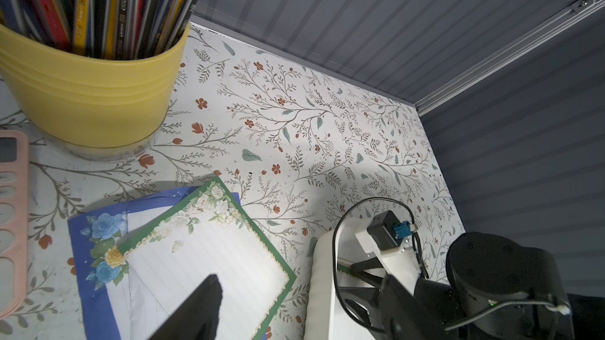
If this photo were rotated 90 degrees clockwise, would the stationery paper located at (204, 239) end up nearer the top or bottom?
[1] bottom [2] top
2
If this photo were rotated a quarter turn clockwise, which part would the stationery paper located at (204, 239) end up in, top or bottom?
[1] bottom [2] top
2
